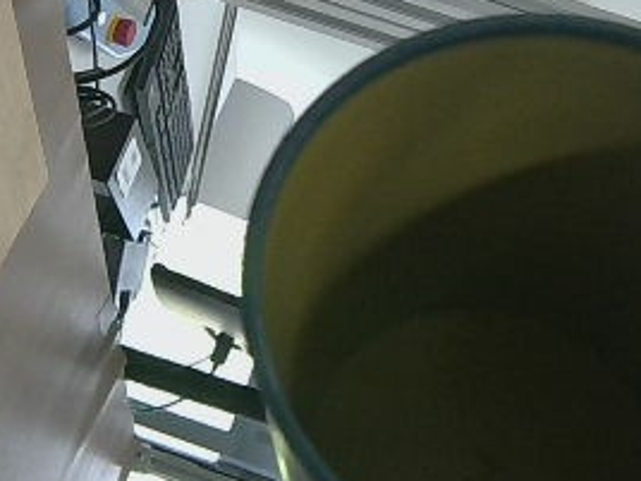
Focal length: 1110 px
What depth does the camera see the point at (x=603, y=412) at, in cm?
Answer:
roughly 19.6 centimeters
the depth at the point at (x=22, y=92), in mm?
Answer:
roughly 690 millimeters
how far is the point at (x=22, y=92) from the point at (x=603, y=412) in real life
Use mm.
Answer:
roughly 561 millimeters
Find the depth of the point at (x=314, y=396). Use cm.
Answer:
roughly 19.7 centimeters
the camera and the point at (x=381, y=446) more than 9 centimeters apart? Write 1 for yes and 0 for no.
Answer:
1
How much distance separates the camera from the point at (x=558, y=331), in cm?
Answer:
roughly 20.0 centimeters
